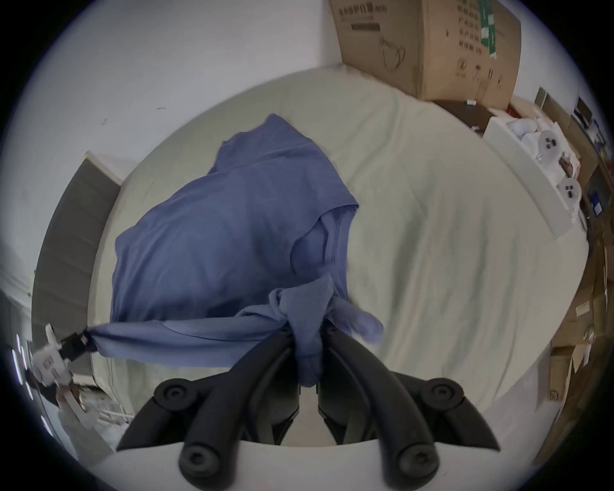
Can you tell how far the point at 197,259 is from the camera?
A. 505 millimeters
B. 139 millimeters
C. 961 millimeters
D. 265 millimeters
D.
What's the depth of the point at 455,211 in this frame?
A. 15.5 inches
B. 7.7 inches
B.
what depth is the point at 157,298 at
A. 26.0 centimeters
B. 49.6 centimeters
A.
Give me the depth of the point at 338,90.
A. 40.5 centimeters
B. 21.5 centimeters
A.
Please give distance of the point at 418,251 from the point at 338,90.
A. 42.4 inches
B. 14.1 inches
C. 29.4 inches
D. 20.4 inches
D.
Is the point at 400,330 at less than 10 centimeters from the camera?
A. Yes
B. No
B.
